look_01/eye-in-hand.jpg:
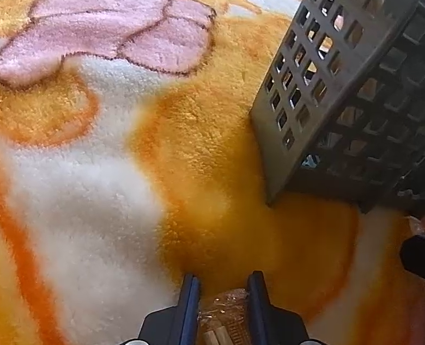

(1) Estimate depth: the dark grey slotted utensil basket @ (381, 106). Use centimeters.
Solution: 11.6 cm
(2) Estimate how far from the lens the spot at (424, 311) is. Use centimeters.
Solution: 14.3 cm
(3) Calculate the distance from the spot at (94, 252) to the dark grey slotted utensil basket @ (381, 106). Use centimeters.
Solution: 12.0 cm
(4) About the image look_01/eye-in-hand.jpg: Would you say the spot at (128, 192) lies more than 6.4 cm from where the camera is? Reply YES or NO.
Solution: YES
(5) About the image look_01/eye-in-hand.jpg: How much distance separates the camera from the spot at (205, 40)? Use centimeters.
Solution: 22.9 cm
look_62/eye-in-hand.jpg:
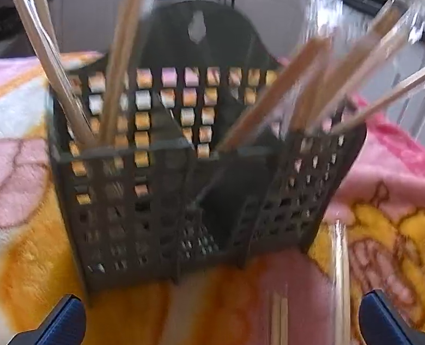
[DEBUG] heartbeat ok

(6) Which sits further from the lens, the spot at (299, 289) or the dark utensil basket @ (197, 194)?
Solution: the spot at (299, 289)
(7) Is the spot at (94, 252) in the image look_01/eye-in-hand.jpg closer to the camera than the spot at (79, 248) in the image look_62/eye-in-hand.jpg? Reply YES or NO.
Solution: YES
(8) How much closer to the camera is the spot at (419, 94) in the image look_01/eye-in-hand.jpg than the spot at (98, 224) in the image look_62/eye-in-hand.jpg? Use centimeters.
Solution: 5.0 cm
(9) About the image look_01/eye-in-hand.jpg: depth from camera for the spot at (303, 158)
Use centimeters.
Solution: 13.6 cm
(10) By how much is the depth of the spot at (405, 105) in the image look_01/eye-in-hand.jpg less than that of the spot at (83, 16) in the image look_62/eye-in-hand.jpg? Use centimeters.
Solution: 122.2 cm
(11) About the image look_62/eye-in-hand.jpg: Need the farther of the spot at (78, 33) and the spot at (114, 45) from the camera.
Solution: the spot at (78, 33)
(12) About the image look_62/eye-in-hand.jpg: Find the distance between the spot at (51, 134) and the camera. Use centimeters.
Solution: 13.1 cm
